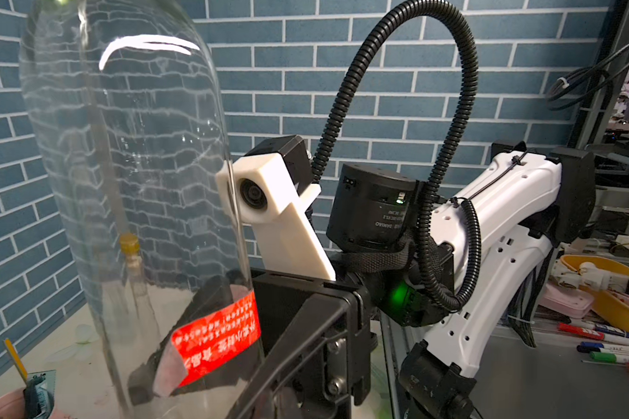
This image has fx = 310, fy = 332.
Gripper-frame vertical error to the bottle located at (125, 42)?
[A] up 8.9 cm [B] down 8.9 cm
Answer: [A]
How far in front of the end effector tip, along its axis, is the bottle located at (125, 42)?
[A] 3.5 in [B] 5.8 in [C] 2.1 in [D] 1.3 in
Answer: [D]
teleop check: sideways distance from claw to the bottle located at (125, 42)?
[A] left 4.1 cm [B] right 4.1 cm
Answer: [A]
